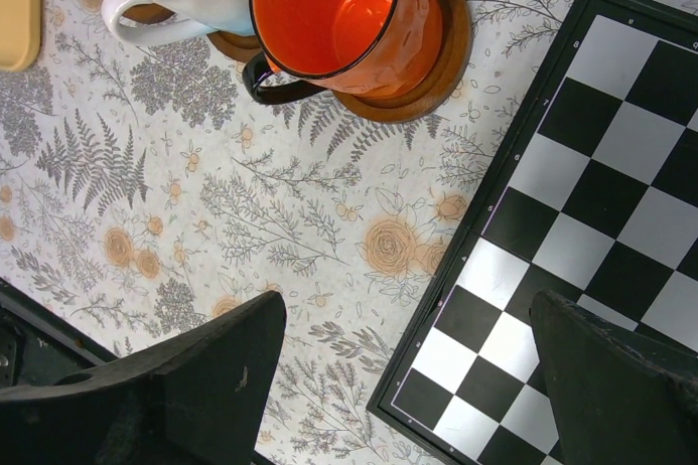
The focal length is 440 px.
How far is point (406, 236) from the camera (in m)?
0.321
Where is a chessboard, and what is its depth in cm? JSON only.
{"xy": [650, 210], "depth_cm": 24.6}
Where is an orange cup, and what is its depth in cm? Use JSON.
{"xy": [347, 40], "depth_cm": 29.9}
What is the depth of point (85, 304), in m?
0.454
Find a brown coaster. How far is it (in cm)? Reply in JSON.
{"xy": [404, 108], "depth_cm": 29.8}
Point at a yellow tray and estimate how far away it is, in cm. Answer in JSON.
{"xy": [21, 35], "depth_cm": 42.1}
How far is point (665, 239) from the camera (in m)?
0.245
